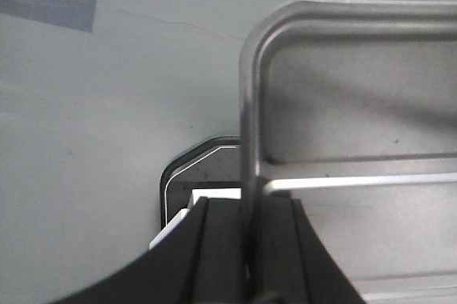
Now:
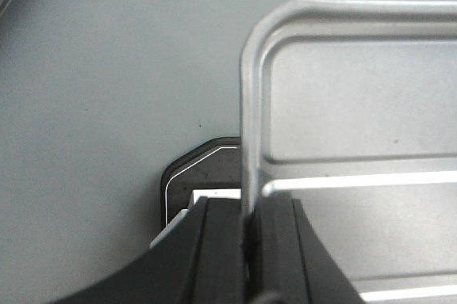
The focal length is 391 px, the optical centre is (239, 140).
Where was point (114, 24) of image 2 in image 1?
[115, 25]
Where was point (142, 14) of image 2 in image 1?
[142, 15]
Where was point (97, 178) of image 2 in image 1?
[98, 176]
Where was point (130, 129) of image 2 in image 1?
[130, 128]
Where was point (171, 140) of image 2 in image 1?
[171, 139]
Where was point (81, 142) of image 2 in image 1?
[82, 140]
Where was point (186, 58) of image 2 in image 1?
[185, 59]
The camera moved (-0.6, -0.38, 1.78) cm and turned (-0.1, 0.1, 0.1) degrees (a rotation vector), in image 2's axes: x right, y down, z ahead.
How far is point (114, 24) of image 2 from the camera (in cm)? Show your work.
Match in image 1: (115, 25)
Lens distortion: small
With the camera's turn undone = (115, 25) rotated by (0.1, -0.1, -0.1) degrees = (114, 24)
Parallax in x = 114 - 114 = 0 px, too small to triangulate
Depth by eye ~ 88.8 cm
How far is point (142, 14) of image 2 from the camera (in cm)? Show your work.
Match in image 1: (142, 15)
Lens distortion: small
With the camera's turn undone = (142, 15) rotated by (0.1, -0.1, -0.1) degrees = (141, 14)
Parallax in x = 141 - 142 = -1 px, too small to triangulate
Depth by eye ~ 89.6 cm
